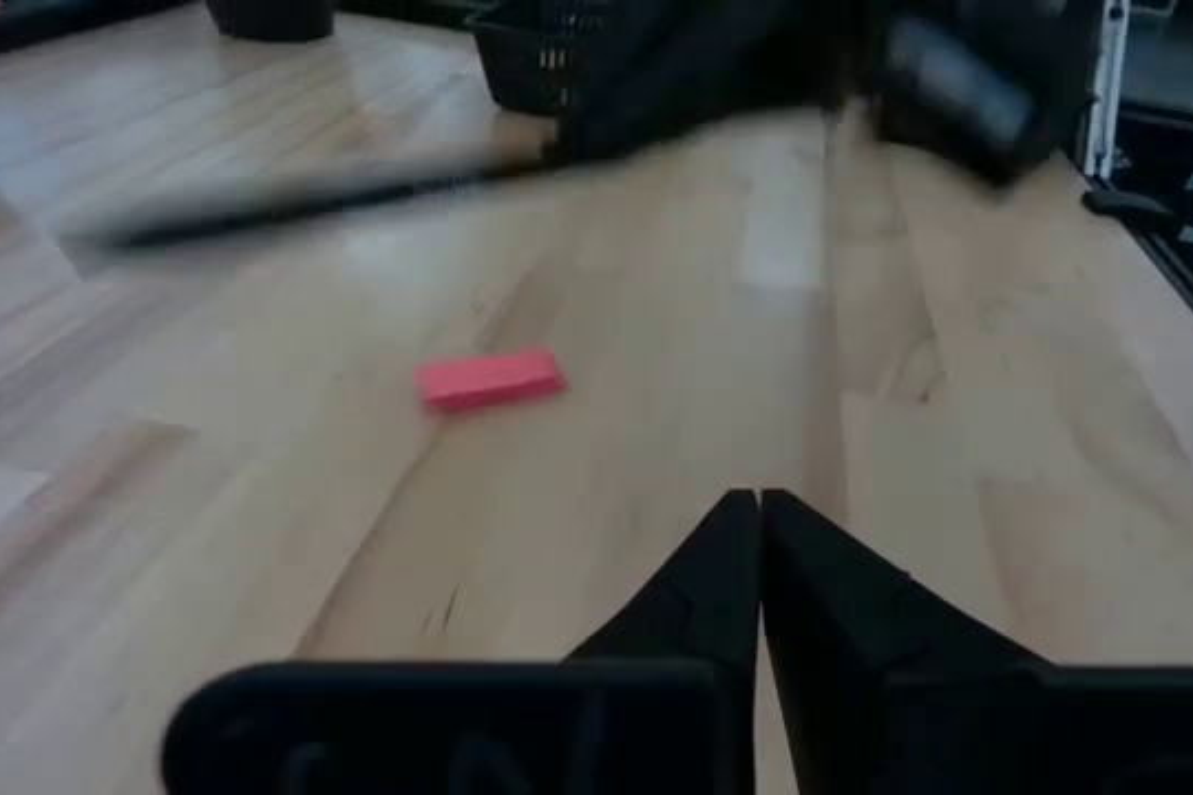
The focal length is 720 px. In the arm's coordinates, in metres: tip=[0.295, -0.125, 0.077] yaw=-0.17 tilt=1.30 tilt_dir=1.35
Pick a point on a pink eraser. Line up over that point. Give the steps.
Pink eraser: pixel (478, 383)
Where the gripper would land: below the image
Gap right in the image ≈ -0.077 m
Gap up in the image ≈ 0.129 m
Image right, in the arm's axes = (cos(yaw), sin(yaw)) = (cos(-0.17), sin(-0.17)) = (0.986, -0.169)
Image up, in the arm's axes = (-sin(yaw), cos(yaw)) = (0.169, 0.986)
Move = gap right × image right + gap up × image up = -0.077 × (0.986, -0.169) + 0.129 × (0.169, 0.986) = (-0.054, 0.140) m
New position = tip + move = (0.295, -0.125) + (-0.054, 0.140) = (0.241, 0.015) m
Length of the move = √((-0.054)² + 0.140²) = 0.150 m
Lined up before moving (within 0.02 m)? 0.150 ≥ 0.02, so no
